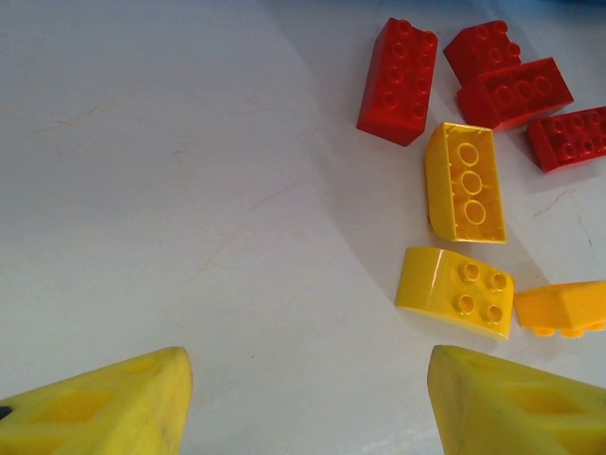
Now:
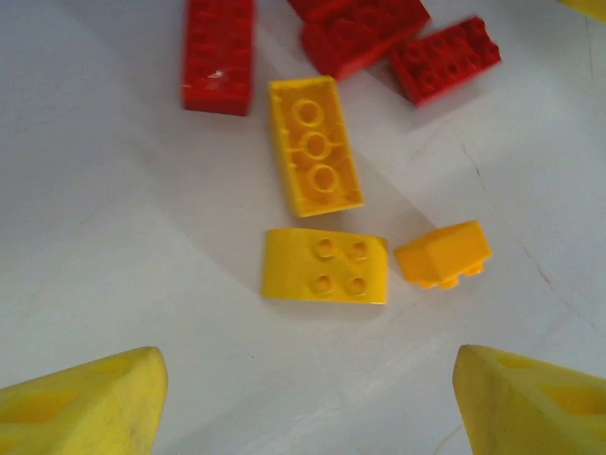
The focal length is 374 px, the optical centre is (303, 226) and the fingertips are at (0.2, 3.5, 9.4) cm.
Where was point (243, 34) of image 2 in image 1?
[426, 78]
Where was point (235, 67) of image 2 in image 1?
[416, 103]
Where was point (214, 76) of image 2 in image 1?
[397, 106]
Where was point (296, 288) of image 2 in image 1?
[439, 303]
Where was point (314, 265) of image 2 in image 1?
[459, 286]
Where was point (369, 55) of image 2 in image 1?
[518, 119]
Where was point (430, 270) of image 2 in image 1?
[558, 316]
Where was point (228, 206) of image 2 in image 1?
[381, 218]
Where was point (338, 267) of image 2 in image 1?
[478, 293]
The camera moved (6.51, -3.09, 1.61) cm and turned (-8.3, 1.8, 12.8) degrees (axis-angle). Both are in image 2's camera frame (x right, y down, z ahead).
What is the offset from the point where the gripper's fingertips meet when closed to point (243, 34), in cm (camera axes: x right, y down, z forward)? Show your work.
In image 1: (426, 78)
Lens distortion: small
Without the rotation = (426, 78) rotated by (8.3, -1.8, -12.8) degrees = (378, -12)
Disparity in x = 378 - 243 = 135 px
Pixels from centre = 378 - 303 = 75 px
Depth = (focal length × move right - pixels from centre × move ahead) / disparity = (374 × 6.51 - 75 × 1.61) / 135 = (2434.74 - 120.75) / 135 = 2313.99 / 135 = 17.1 cm
Right of the camera = (x - centre x) × depth / focal length = (243 - 303) × 17.1 / 374 = -2.7 cm
Down from the camera = (y - centre y) × depth / focal length = (34 - 226) × 17.1 / 374 = -8.8 cm
Offset = (right, down, depth) - fingertips = (-2.7, -8.8, 17.1) - (0.2, 3.5, 9.4) = (-2.9, -12.3, 7.7) cm
Would closing now pinch that exact spot? no
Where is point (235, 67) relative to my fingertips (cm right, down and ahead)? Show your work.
In image 1: (416, 103)
Lens distortion: small
Without the rotation = (416, 103) rotated by (8.3, -1.8, -12.8) degrees = (372, 19)
Disparity in x = 372 - 235 = 137 px
Pixels from centre = 372 - 303 = 69 px
Depth = (focal length × move right - pixels from centre × move ahead) / disparity = (374 × 6.51 - 69 × 1.61) / 137 = (2434.74 - 111.09) / 137 = 2323.65 / 137 = 17.0 cm
Right of the camera = (x - centre x) × depth / focal length = (235 - 303) × 17.0 / 374 = -3.1 cm
Down from the camera = (y - centre y) × depth / focal length = (67 - 226) × 17.0 / 374 = -7.2 cm
Offset = (right, down, depth) - fingertips = (-3.1, -7.2, 17.0) - (0.2, 3.5, 9.4) = (-3.3, -10.7, 7.6) cm
Would closing now pinch that exact spot? no
